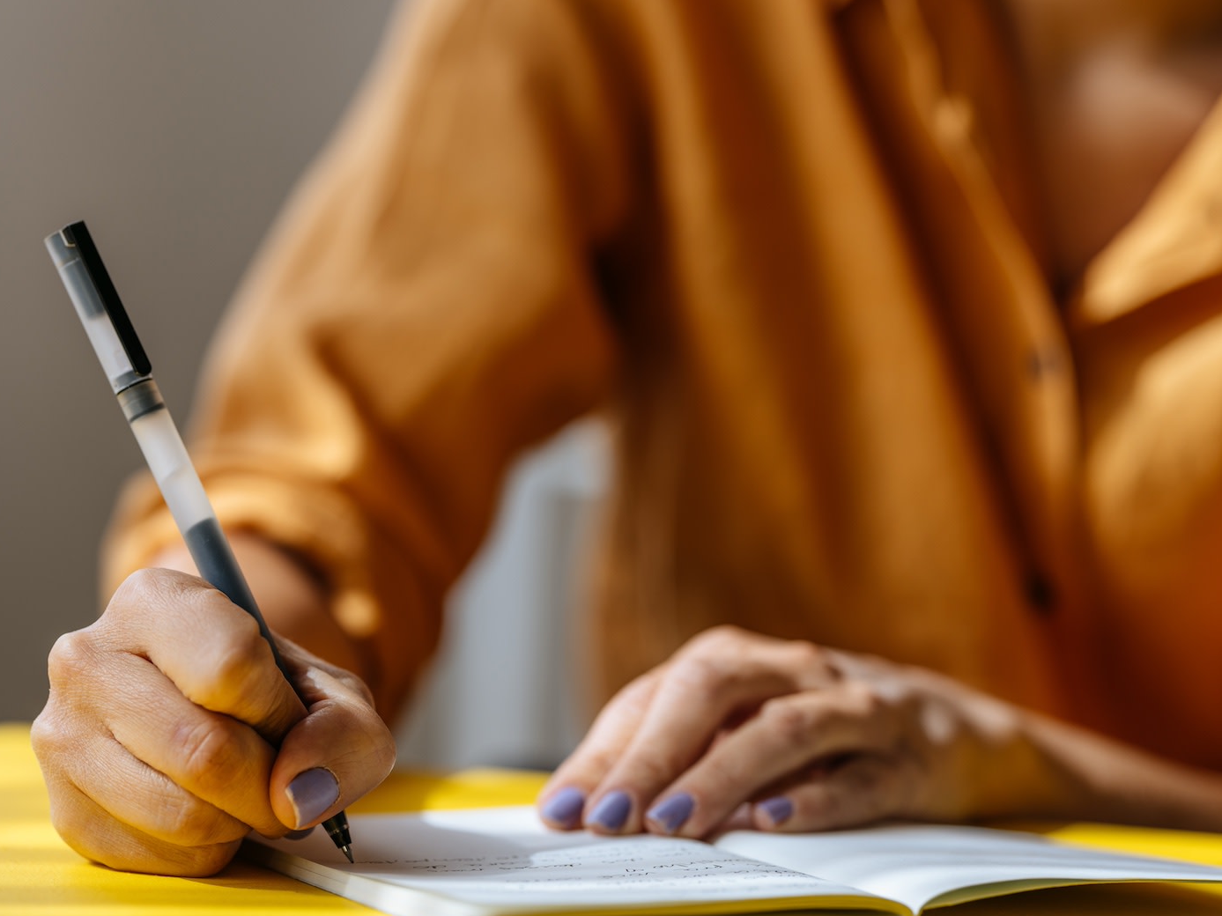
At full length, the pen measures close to 147mm.
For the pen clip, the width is 4mm.
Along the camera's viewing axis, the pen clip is 403mm out.
